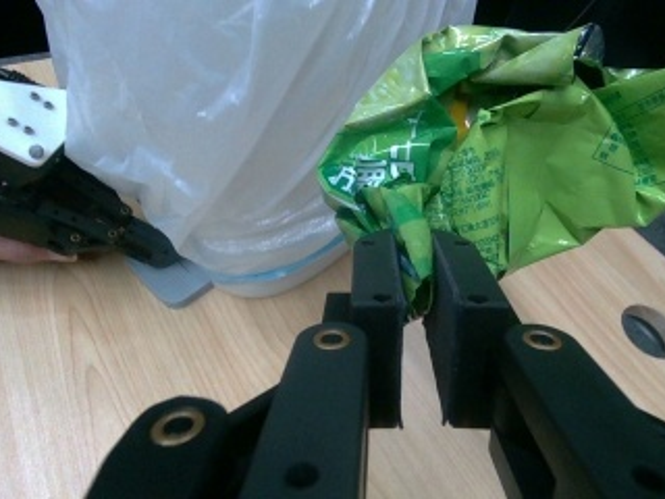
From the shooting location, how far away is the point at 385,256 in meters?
0.093

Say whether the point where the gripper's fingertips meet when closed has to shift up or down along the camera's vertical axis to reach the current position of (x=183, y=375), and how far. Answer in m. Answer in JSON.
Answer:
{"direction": "down", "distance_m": 0.078}

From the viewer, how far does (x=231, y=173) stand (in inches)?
8.48

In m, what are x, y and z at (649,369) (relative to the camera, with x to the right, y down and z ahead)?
(0.251, 0.095, 0.338)

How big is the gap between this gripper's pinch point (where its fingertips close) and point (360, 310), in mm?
37

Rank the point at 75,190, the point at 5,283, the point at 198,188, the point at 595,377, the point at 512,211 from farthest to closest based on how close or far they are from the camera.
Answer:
the point at 5,283
the point at 75,190
the point at 198,188
the point at 512,211
the point at 595,377

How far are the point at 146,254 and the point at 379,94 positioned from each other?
251mm

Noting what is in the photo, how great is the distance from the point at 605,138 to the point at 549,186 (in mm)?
19

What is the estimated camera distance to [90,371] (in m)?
0.307

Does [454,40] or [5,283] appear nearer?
[454,40]

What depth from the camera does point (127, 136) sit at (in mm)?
214

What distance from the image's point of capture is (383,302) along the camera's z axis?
3.04 inches

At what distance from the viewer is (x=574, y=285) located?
0.381m

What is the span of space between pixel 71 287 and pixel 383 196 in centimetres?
30.6

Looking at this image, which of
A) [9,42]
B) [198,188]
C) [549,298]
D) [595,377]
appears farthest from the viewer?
[9,42]

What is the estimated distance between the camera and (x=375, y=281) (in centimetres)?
8.4

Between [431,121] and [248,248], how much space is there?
0.171m

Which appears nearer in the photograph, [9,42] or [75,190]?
[75,190]

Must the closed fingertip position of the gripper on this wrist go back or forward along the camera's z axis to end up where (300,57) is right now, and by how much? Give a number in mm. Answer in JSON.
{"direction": "forward", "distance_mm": 67}

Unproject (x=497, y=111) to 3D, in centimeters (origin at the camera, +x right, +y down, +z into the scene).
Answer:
(4.2, -3.5, 11.2)

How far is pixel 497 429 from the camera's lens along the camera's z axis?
0.075 m

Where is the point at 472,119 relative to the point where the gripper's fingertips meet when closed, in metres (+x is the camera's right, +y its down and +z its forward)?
(0.022, -0.042, 0.011)

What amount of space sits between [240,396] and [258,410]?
251 millimetres

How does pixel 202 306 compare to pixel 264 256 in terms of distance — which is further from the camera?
pixel 202 306

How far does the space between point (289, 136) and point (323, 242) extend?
0.087m

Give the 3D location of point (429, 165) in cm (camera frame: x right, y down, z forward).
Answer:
(2.6, -2.3, 12.1)

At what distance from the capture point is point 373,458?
0.286 meters
